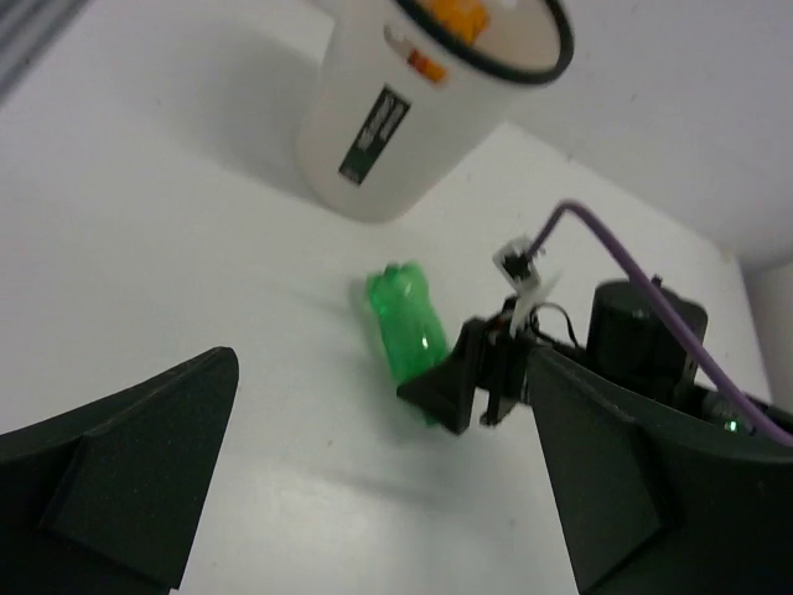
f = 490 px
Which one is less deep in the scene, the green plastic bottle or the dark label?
The dark label.

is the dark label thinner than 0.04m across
Yep.

